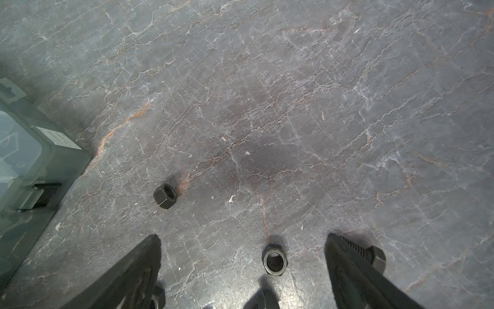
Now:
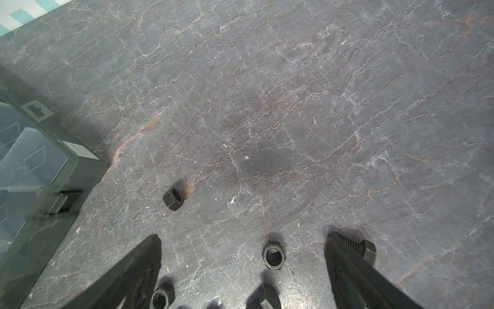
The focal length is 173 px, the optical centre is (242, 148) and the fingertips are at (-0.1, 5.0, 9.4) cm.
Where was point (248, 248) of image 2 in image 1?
[247, 251]
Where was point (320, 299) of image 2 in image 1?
[323, 307]
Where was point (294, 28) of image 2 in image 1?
[304, 11]
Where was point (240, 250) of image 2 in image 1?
[238, 253]
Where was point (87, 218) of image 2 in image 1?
[68, 214]
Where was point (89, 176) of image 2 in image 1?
[69, 168]
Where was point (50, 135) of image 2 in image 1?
[21, 119]
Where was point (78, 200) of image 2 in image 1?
[57, 194]
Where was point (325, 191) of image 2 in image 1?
[332, 192]
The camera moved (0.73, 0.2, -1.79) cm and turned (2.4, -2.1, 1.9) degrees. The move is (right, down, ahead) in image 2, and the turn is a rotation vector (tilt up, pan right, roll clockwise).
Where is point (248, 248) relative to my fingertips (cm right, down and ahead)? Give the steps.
Same point in image 1: (247, 251)
Lens distortion: small
With the camera's turn undone = (247, 251) rotated by (-2.4, 2.1, -1.9) degrees = (257, 261)
Disparity in y = 261 - 248 = 13 px
Pixels from centre = 261 - 148 = 113 px
Depth = (focal length * move down - pixels from centre * move ahead) / disparity = (173 * 0.2 - 113 * (-1.79)) / 13 = (34.6 - (-202.27)) / 13 = 236.87 / 13 = 18.2 cm
Right of the camera ≈ 0.7 cm
Down from the camera ≈ 9.9 cm
Offset = (right, down, depth) - fingertips = (0.7, 9.9, 18.2) - (-0.1, 5.0, 9.4) = (0.8, 4.9, 8.8) cm
Between the fingers? no
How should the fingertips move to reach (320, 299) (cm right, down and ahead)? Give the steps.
Same point in image 1: (323, 307)
Lens distortion: small
With the camera's turn undone = (323, 307) rotated by (-2.4, 2.1, -1.9) degrees = (340, 321)
Disparity in y = 321 - 299 = 22 px
Pixels from centre = 321 - 148 = 173 px
Depth = (focal length * move down - pixels from centre * move ahead) / disparity = (173 * 0.2 - 173 * (-1.79)) / 22 = (34.6 - (-309.67)) / 22 = 344.27 / 22 = 15.6 cm
Right of the camera ≈ 7.1 cm
Down from the camera ≈ 12.8 cm
Offset = (right, down, depth) - fingertips = (7.1, 12.8, 15.6) - (-0.1, 5.0, 9.4) = (7.2, 7.8, 6.2) cm
Between the fingers? no
